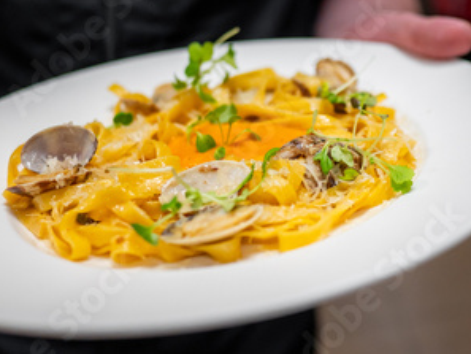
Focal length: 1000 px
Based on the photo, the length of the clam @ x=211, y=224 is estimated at 4.0 centimeters.
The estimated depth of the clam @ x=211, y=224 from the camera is 39.1 centimeters.
